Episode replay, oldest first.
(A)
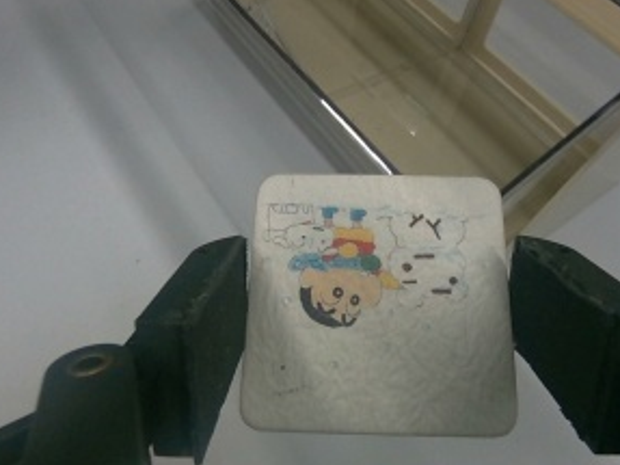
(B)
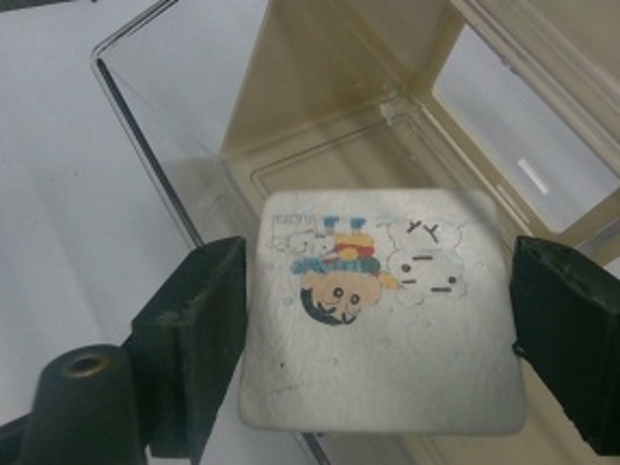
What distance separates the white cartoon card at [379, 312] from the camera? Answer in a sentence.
In camera coordinates, the white cartoon card at [379, 312] has a depth of 85 mm.

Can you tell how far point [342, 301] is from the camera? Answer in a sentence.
Relative to the camera, point [342, 301] sits at a depth of 87 mm.

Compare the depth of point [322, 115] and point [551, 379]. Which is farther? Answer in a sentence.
Seen from the camera, of point [322, 115] and point [551, 379] the further one is point [322, 115].

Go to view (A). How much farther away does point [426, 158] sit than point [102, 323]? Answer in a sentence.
Point [426, 158] sits deeper in the scene than point [102, 323], by 56 mm.

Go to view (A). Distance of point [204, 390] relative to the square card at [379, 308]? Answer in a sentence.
From the square card at [379, 308] to point [204, 390] it is 34 mm.

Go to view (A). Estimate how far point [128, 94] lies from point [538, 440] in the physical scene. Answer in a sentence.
The estimated distance from point [128, 94] to point [538, 440] is 265 mm.

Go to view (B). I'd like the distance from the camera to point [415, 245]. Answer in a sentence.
Point [415, 245] lies at roughly 90 mm from the camera.

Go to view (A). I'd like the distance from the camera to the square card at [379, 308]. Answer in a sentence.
The distance from the camera to the square card at [379, 308] is 86 mm.

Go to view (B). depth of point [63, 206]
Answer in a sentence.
The z-distance from the camera to point [63, 206] is 205 mm.

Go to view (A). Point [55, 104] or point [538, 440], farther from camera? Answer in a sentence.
Measured from the camera, the farther of point [55, 104] and point [538, 440] is point [55, 104].

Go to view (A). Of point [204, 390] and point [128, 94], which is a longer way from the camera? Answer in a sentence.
Checking point [204, 390] against point [128, 94], the farther from the camera turns out to be point [128, 94].

